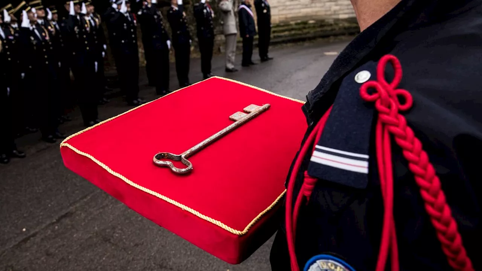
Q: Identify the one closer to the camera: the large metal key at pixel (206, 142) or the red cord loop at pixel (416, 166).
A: The red cord loop is in front.
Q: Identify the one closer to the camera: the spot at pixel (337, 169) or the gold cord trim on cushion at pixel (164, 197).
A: The spot at pixel (337, 169) is in front.
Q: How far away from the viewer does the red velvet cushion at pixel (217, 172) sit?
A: Its depth is about 36.9 in.
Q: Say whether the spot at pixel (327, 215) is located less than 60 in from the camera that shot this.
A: yes
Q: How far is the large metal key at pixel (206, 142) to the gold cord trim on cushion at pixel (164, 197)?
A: Estimated: 7.3 in.
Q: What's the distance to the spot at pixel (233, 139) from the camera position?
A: Estimated at 41.3 in.
